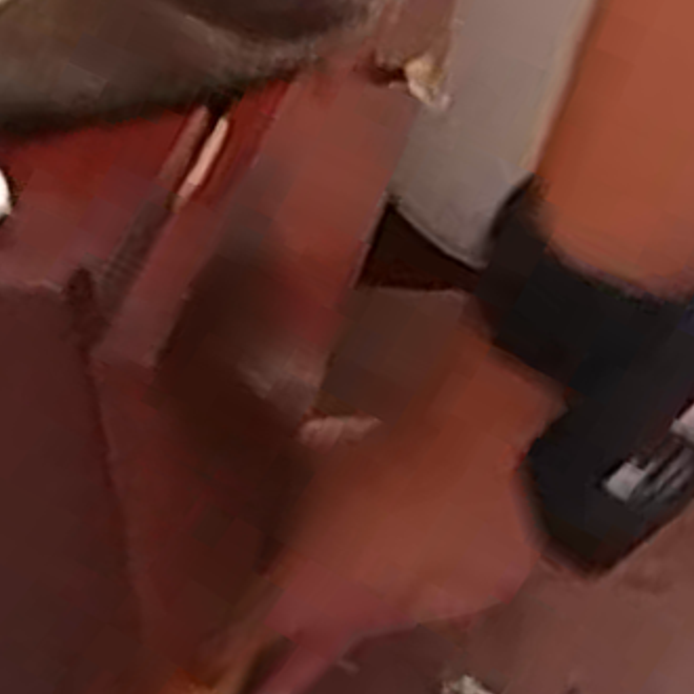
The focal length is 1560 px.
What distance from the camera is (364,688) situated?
0.59 metres

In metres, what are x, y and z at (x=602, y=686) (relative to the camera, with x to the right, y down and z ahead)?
(0.093, 0.125, 0.592)

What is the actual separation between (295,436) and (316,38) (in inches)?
4.85

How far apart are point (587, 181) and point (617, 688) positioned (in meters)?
0.28

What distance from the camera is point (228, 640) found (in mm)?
459

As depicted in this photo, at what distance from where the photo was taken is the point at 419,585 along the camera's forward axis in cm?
47.2

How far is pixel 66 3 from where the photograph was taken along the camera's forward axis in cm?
37.7

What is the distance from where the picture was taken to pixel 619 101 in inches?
14.18

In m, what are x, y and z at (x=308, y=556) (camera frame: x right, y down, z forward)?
(-0.012, 0.061, 0.457)

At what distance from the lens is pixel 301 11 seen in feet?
1.28

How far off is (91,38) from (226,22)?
3.4 centimetres

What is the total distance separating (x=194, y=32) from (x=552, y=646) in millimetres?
314

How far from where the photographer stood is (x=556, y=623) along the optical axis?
1.994 ft

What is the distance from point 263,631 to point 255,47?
0.18 m

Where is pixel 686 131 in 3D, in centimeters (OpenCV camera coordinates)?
(7.3, -4.7, 34.3)

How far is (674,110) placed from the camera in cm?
34.5

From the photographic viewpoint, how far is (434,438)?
46.5 cm

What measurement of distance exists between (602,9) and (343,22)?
66 mm
